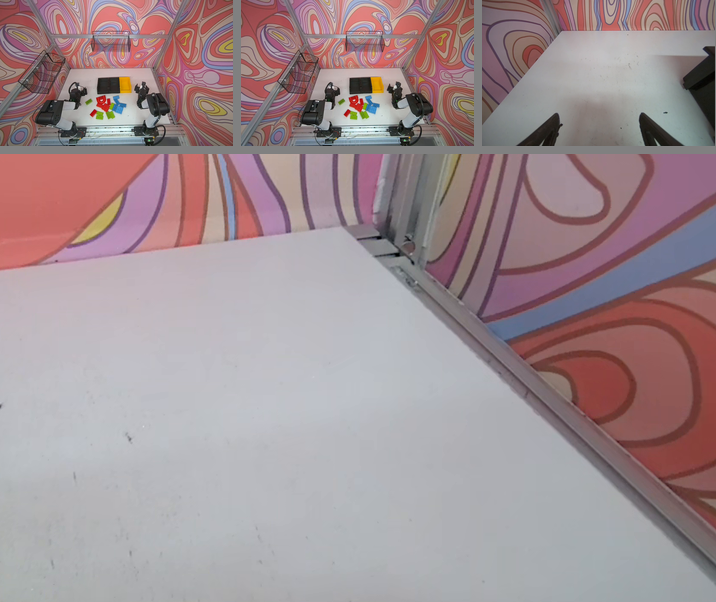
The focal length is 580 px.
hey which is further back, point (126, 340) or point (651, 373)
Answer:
Point (651, 373)
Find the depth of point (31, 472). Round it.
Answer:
Approximately 23 cm
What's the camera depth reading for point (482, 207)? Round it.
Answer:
Approximately 46 cm
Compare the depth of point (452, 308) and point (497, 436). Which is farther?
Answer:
Point (452, 308)
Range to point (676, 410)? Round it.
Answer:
Approximately 38 cm
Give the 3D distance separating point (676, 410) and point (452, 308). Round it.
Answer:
Approximately 14 cm
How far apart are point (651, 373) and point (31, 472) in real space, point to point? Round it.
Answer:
Approximately 34 cm
